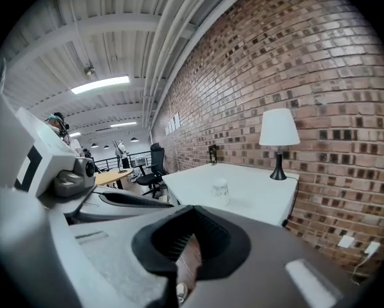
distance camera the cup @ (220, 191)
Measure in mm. Approximately 327 millimetres.
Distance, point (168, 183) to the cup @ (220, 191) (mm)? The distance is about 408 millimetres.
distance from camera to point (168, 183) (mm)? 633 millimetres from the camera.
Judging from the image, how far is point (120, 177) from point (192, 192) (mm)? 1017 millimetres or so.
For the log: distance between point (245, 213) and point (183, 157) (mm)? Roughly 1674 millimetres.
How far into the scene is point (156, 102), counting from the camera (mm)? I'd say 3536 millimetres.
